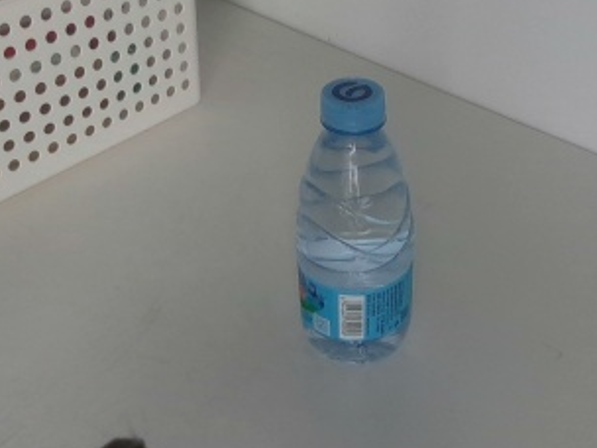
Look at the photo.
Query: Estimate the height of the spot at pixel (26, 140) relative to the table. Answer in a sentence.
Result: Its height is 4.5 centimetres.
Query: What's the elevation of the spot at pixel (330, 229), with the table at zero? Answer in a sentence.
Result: It's 9.5 centimetres up.
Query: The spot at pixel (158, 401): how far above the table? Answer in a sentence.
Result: Its height is 0.0 centimetres.
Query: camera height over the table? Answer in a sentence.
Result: The camera is at 37.2 centimetres.
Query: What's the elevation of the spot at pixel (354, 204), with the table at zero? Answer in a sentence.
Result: It's 11.0 centimetres up.
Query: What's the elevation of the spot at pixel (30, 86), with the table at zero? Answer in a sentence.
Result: It's 8.2 centimetres up.
